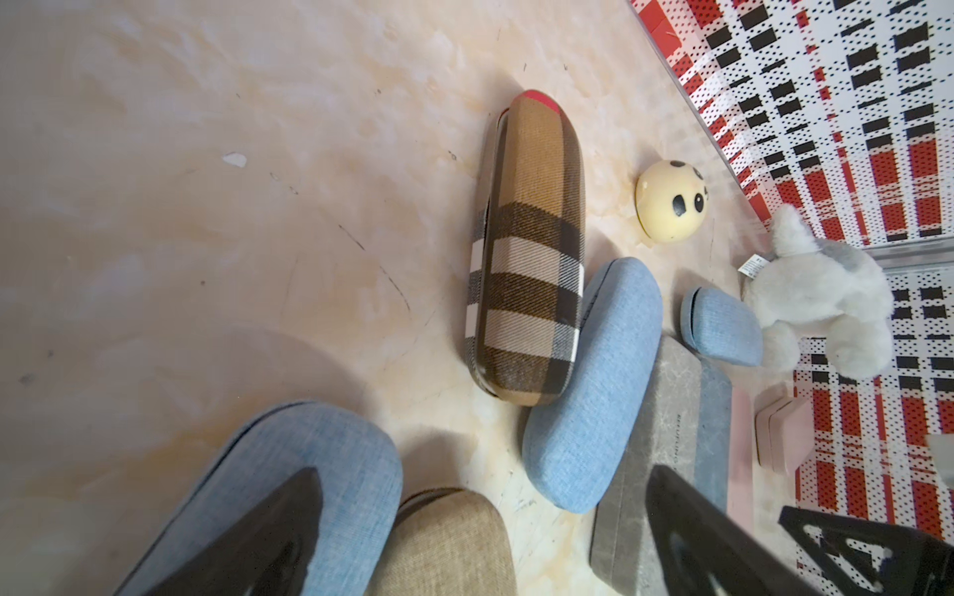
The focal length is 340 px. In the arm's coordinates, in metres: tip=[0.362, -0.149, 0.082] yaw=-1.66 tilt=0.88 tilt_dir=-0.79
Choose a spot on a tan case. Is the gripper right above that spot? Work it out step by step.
Tan case: at (448, 542)
Going straight down, the gripper lands at: (385, 436)
Error right in the image: about 0.013 m
Error up in the image: about -0.032 m
Image right, in the arm's axes = (cos(yaw), sin(yaw)) = (cos(-1.66), sin(-1.66)) = (-0.089, -0.996)
Image up, in the arm's axes = (-sin(yaw), cos(yaw)) = (0.996, -0.089)
Move = error right * image right + error up * image up = 0.013 * (-0.089, -0.996) + (-0.032) * (0.996, -0.089) = (-0.033, -0.010) m
New position = tip + move = (0.362, -0.149) + (-0.033, -0.010) = (0.329, -0.159) m
Length of the move = sqrt((-0.033)^2 + (-0.010)^2) = 0.034 m
Lined up (within 0.02 m)? 0.034 >= 0.02, so no
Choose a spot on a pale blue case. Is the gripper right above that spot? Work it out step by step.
Pale blue case: at (350, 479)
Going straight down, the gripper lands at: (385, 436)
Error right in the image: about -0.026 m
Error up in the image: about -0.003 m
Image right, in the arm's axes = (cos(yaw), sin(yaw)) = (cos(-1.66), sin(-1.66)) = (-0.089, -0.996)
Image up, in the arm's axes = (-sin(yaw), cos(yaw)) = (0.996, -0.089)
Move = error right * image right + error up * image up = -0.026 * (-0.089, -0.996) + (-0.003) * (0.996, -0.089) = (-0.001, 0.026) m
New position = tip + move = (0.362, -0.149) + (-0.001, 0.026) = (0.361, -0.123) m
Length of the move = sqrt((-0.001)^2 + 0.026^2) = 0.026 m
Lined up (within 0.02 m)? 0.026 >= 0.02, so no
